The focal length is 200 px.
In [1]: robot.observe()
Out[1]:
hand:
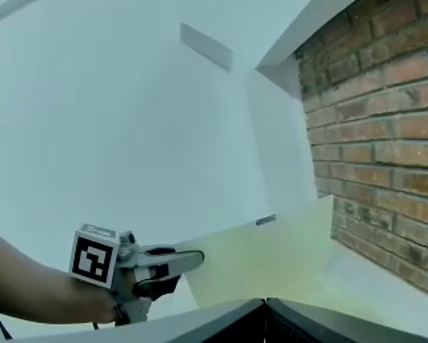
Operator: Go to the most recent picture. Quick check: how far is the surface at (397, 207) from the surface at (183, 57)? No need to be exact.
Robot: about 0.89 m
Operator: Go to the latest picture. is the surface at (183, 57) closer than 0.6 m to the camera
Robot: no
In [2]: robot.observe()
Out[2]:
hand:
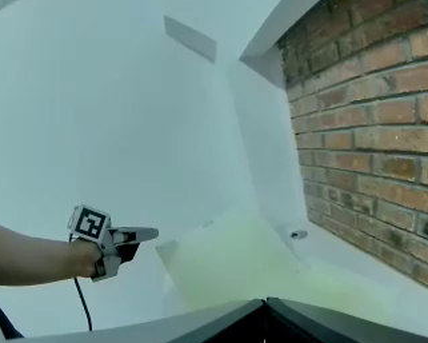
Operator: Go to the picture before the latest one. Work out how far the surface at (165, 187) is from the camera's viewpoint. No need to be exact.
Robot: about 0.83 m
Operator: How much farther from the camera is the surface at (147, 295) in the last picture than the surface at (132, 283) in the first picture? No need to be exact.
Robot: 0.60 m
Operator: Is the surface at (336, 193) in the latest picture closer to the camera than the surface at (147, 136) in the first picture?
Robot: yes
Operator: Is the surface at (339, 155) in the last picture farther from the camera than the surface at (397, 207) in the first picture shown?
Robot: yes
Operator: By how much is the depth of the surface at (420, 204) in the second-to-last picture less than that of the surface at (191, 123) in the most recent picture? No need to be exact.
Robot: 0.56 m
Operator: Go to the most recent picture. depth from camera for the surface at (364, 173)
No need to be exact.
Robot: about 0.41 m
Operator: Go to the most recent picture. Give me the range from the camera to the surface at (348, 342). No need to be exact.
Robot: about 0.04 m
